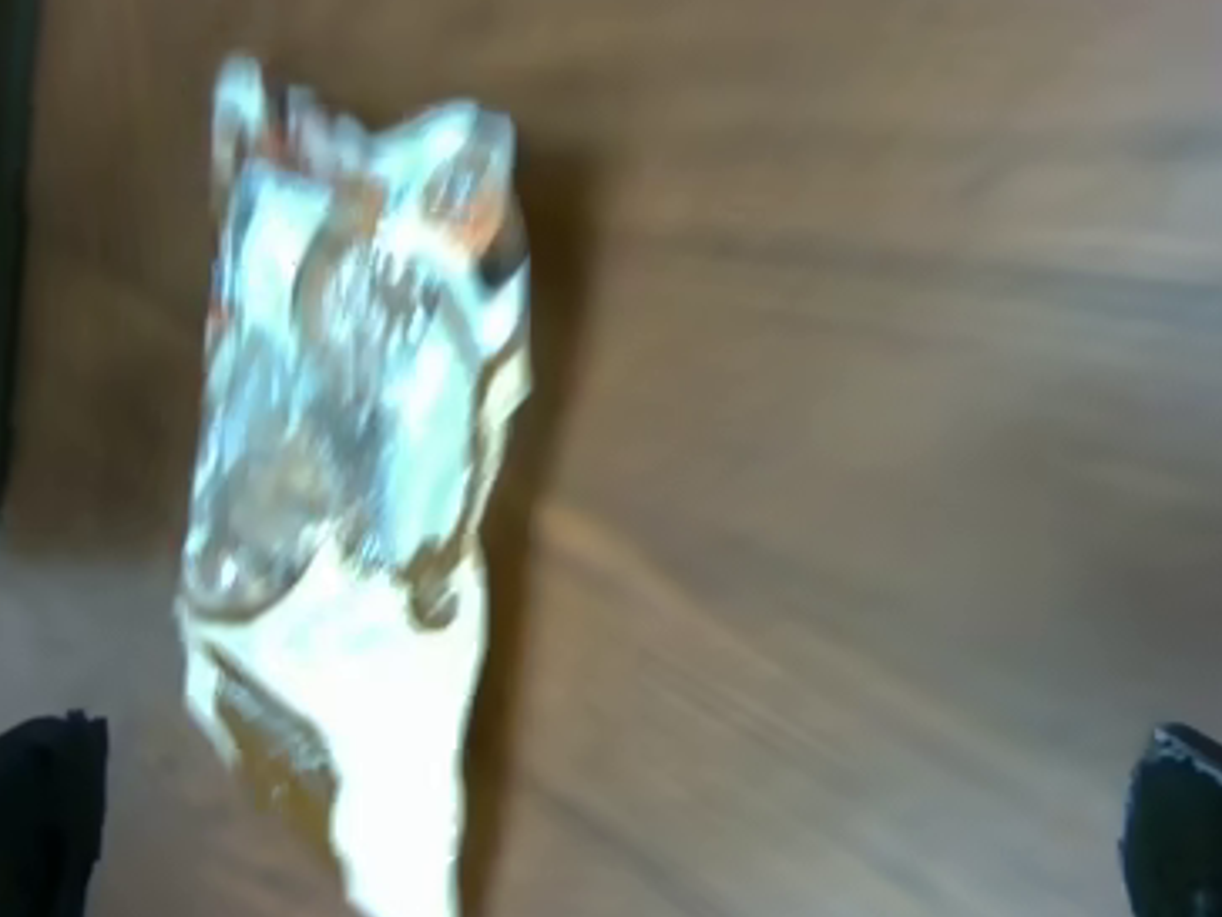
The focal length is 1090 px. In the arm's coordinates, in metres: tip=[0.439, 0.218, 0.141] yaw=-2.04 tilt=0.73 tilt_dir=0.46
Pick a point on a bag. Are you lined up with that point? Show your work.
Bag: at (350, 455)
Spot straight below the gripper: (1046, 549)
Gap right in the image ≈ -0.181 m
Gap up in the image ≈ 0.010 m
Image right, in the arm's axes = (cos(yaw), sin(yaw)) = (cos(-2.04), sin(-2.04)) = (-0.452, -0.892)
Image up, in the arm's axes = (-sin(yaw), cos(yaw)) = (0.892, -0.452)
Move = gap right × image right + gap up × image up = -0.181 × (-0.452, -0.892) + 0.010 × (0.892, -0.452) = (0.091, 0.157) m
Goal = tip + move = (0.439, 0.218) + (0.091, 0.157) = (0.530, 0.375) m
Length of the move = √(0.091² + 0.157²) = 0.181 m
Lined up (within 0.02 m)? 0.181 ≥ 0.02, so no
